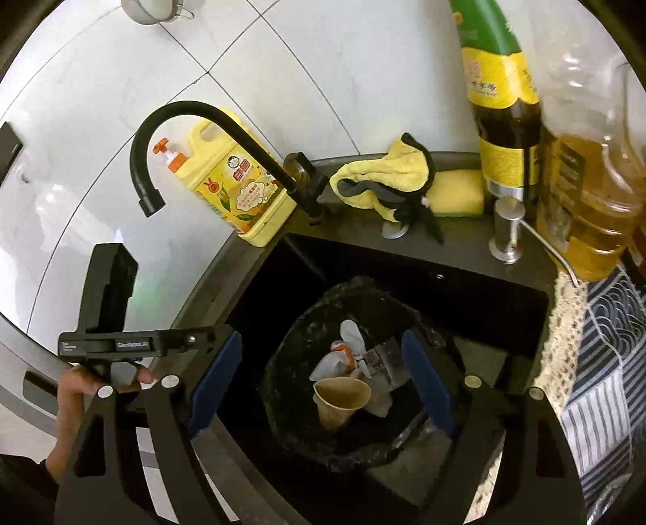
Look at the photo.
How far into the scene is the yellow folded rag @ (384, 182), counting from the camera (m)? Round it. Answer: about 0.29 m
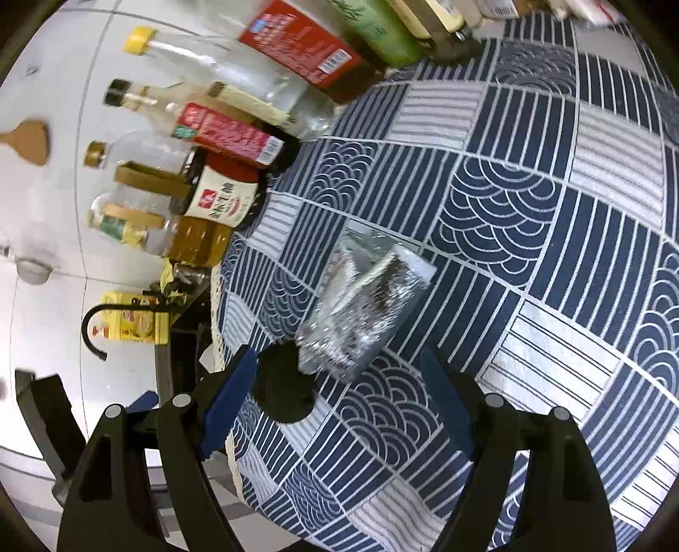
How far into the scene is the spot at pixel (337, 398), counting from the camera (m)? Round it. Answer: about 0.20 m
